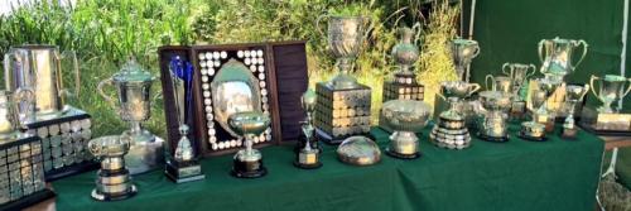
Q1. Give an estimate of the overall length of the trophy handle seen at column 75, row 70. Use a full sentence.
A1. The actual length of the trophy handle seen at column 75, row 70 is close to 0.16 m.

